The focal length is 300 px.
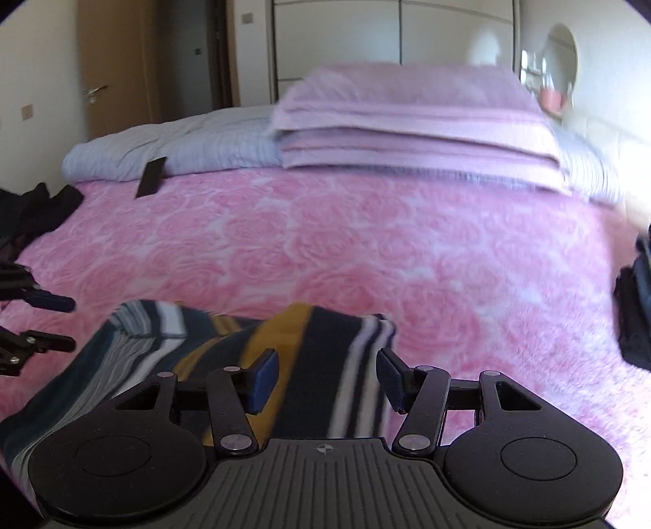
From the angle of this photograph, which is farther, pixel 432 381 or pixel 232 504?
pixel 432 381

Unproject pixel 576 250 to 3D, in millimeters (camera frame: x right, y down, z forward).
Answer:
(523, -65, 477)

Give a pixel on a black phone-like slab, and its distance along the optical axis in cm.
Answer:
[151, 176], 74.1 cm

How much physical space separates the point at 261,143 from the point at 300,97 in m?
0.163

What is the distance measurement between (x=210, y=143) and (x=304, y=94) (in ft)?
1.004

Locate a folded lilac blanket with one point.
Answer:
(411, 126)

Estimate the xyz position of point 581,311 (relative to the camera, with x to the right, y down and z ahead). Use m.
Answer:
(0.404, 0.050, 0.356)

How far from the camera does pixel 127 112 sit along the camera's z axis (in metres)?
1.626

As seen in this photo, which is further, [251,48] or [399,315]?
[251,48]

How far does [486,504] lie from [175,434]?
64 millimetres

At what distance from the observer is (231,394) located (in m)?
0.079

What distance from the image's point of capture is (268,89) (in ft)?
5.912

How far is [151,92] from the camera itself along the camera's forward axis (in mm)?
1780

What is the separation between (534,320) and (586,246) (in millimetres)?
329

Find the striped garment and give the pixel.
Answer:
[228,354]

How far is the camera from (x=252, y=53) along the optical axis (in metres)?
1.658

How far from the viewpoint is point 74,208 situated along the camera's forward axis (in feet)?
2.290

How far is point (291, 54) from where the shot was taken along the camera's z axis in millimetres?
1646

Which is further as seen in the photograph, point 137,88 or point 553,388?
point 137,88

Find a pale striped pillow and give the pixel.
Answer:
[171, 151]

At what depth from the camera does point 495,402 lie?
0.227 feet
